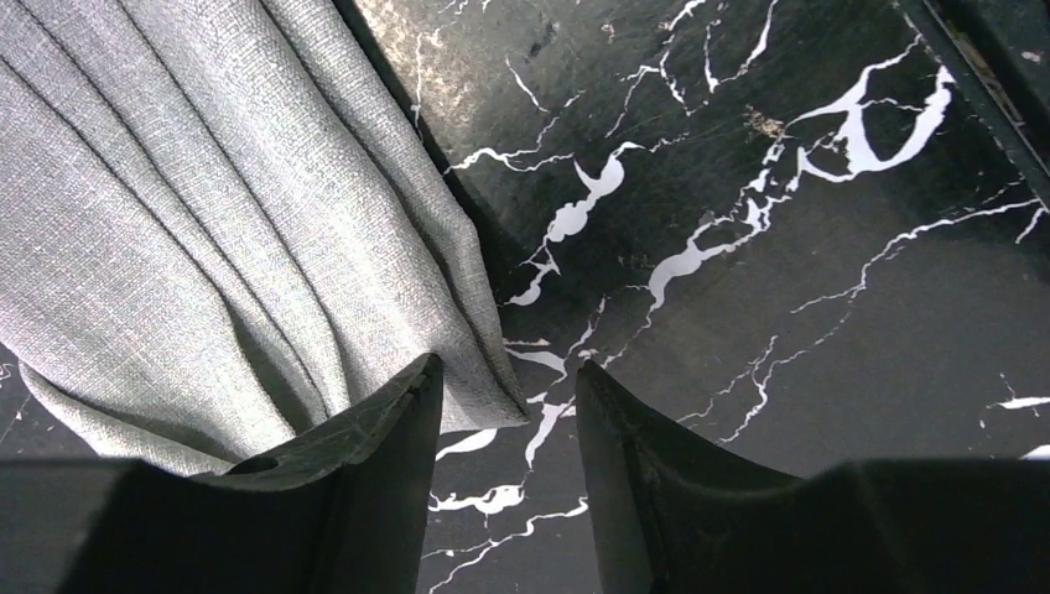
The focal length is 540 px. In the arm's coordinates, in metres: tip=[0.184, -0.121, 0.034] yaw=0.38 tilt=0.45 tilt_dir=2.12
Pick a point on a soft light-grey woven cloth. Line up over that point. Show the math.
Soft light-grey woven cloth: at (242, 259)
Where the gripper would land: (513, 328)
Error right in the image ≈ -0.083 m
Error up in the image ≈ 0.022 m
Image right, in the arm's axes = (cos(yaw), sin(yaw)) = (cos(0.38), sin(0.38)) = (0.929, 0.371)
Image up, in the arm's axes = (-sin(yaw), cos(yaw)) = (-0.371, 0.929)
Move = error right × image right + error up × image up = -0.083 × (0.929, 0.371) + 0.022 × (-0.371, 0.929) = (-0.085, -0.010) m
Goal = tip + move = (0.184, -0.121) + (-0.085, -0.010) = (0.099, -0.131) m
Length of the move = √((-0.085)² + (-0.010)²) = 0.086 m
Lined up before moving (within 0.02 m)? 0.086 ≥ 0.02, so no
